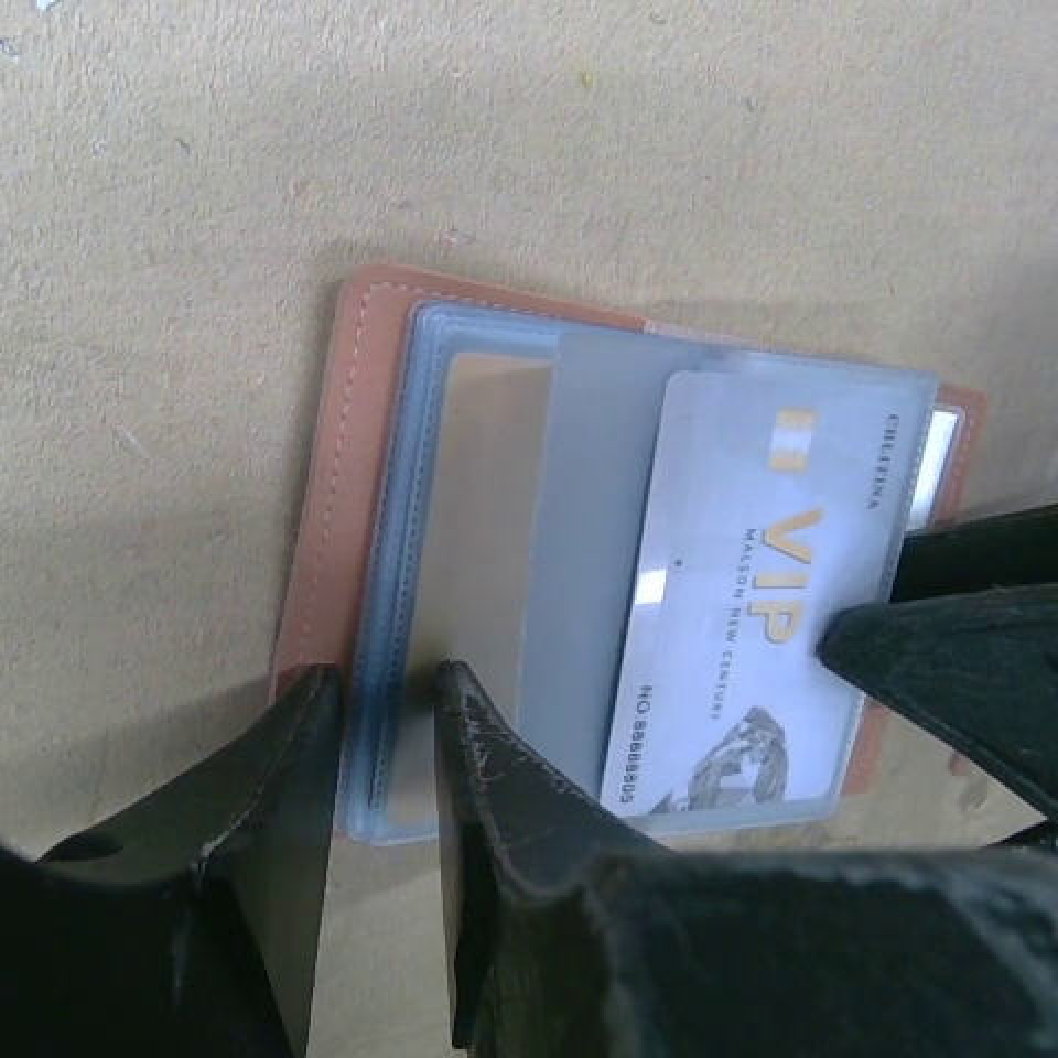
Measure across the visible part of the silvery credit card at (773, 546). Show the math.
True span ≈ 9.5 cm
Edges: (729, 823), (802, 370)
Span in the image = √((802 − 729)² + (823 − 370)²) = 459 px
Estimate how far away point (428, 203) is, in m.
0.136
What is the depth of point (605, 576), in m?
0.156
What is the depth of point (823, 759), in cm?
18.7
